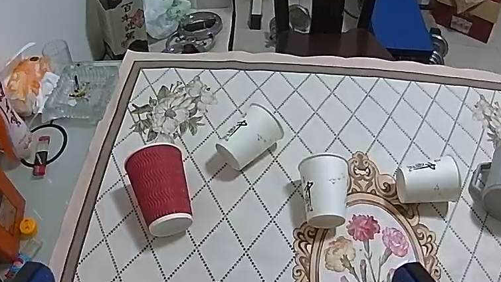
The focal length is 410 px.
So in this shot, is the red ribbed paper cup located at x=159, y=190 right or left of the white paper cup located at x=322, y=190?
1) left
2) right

1)

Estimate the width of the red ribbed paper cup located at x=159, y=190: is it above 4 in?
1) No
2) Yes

1)

